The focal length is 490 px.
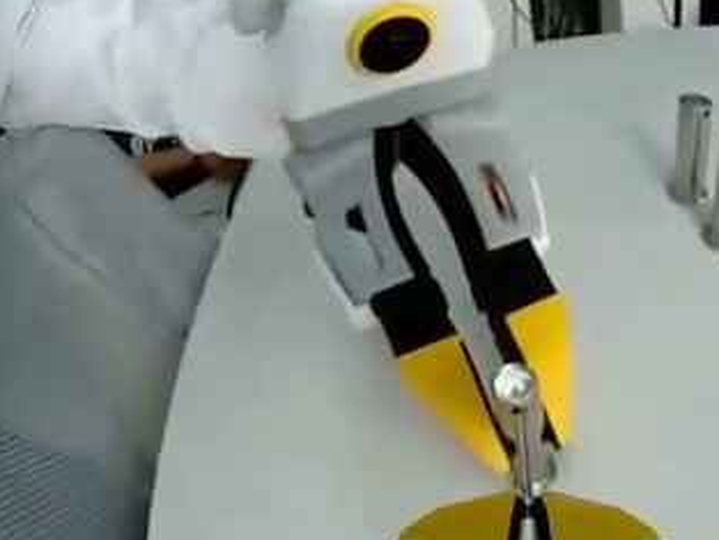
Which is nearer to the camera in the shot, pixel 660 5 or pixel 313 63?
pixel 313 63

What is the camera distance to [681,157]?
228 millimetres

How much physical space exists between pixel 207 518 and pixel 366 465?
82 millimetres

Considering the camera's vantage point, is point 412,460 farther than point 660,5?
No

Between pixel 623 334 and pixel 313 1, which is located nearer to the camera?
pixel 313 1

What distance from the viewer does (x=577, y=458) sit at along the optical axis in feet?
0.523

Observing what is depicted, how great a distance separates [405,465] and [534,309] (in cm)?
8.6

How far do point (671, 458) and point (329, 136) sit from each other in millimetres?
172

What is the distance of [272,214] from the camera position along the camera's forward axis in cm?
37.7

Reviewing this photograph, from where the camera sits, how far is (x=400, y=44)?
0.135 metres

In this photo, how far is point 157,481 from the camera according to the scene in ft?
0.729

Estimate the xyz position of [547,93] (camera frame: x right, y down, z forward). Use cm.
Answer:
(16.4, -16.4, 40.0)

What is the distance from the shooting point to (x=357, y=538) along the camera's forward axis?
0.168 m

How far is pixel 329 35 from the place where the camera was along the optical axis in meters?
0.130

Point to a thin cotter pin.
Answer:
[524,449]

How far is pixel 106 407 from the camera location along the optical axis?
26.3 centimetres

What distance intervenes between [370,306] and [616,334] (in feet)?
0.383

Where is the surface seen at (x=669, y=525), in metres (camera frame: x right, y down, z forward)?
(0.100, 0.090, 0.126)
